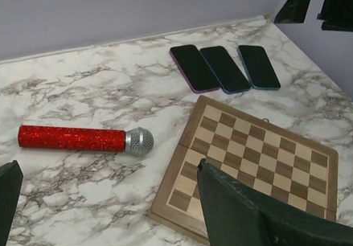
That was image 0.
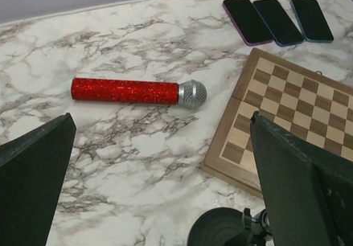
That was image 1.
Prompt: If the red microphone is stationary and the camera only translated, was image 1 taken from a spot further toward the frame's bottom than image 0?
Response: yes

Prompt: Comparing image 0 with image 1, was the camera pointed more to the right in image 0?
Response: yes

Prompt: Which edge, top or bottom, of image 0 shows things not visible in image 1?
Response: top

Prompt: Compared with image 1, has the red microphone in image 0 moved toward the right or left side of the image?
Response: left

